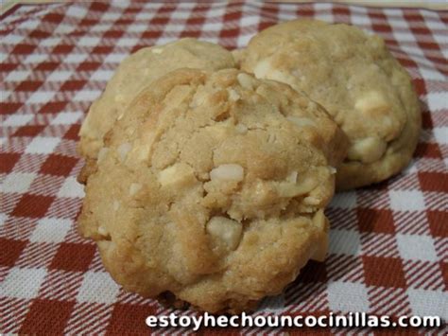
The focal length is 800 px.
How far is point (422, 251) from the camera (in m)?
0.259
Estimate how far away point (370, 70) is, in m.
0.285
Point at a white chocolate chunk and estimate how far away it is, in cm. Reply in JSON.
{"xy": [367, 150], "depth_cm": 27.3}
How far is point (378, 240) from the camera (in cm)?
26.4
